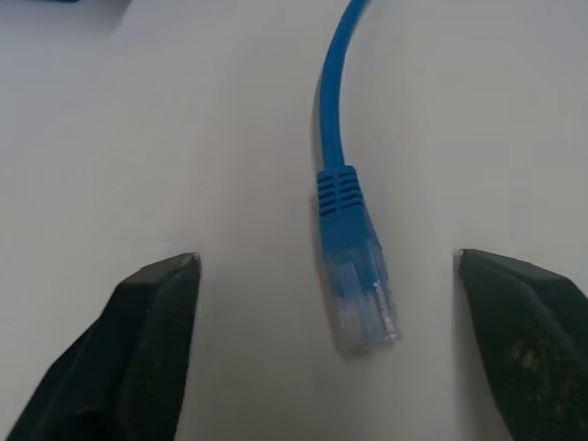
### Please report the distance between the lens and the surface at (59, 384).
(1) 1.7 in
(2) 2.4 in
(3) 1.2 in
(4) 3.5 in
2

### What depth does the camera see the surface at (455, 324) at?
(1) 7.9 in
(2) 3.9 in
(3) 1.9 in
2

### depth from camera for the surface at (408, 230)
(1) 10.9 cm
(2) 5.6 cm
1

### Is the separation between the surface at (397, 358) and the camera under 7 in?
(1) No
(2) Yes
2

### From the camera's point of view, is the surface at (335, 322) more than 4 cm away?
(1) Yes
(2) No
1

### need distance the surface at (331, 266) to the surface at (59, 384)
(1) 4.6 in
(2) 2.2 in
2

